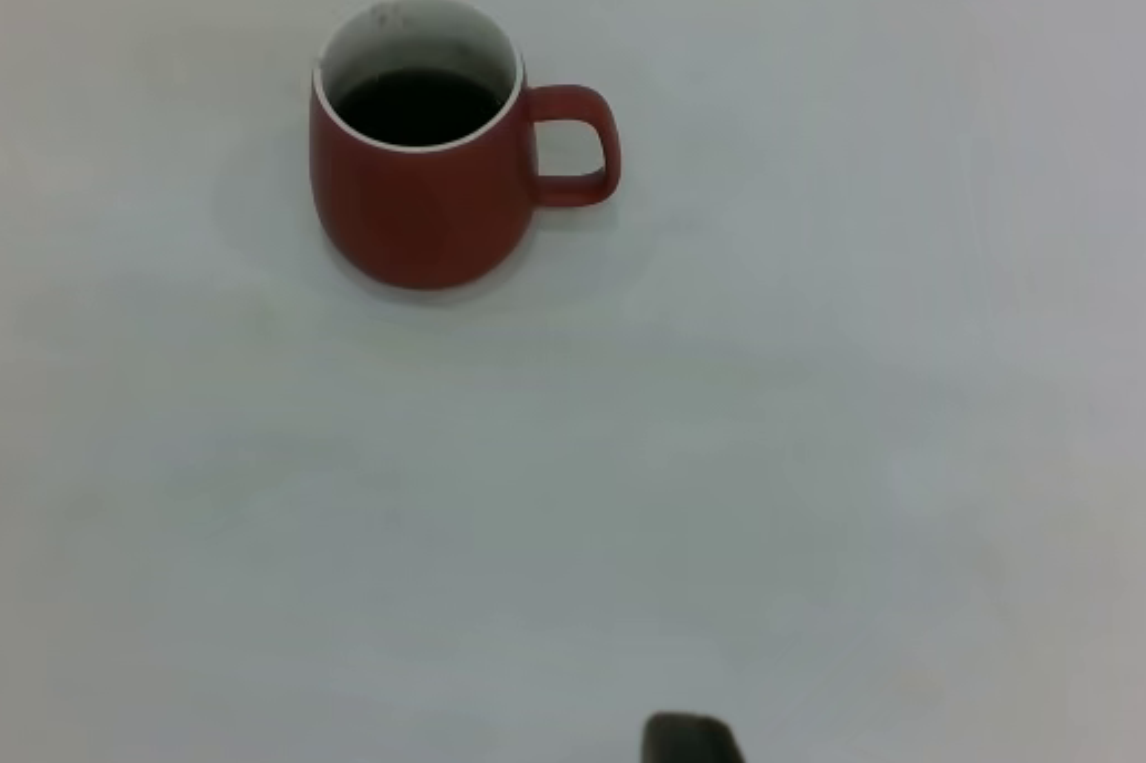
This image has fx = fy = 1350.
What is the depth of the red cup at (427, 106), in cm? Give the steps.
Real size ≈ 11.1 cm
Edges: (368, 10), (515, 246)
Apparent size = √((515 − 368)² + (246 − 10)²) = 278 px
Depth = focal length × real size ÷ apparent size = 1350 × 11.1 ÷ 278 = 53.9 cm
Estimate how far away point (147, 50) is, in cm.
64.7
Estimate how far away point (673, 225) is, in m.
0.603
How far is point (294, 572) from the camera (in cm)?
51.9
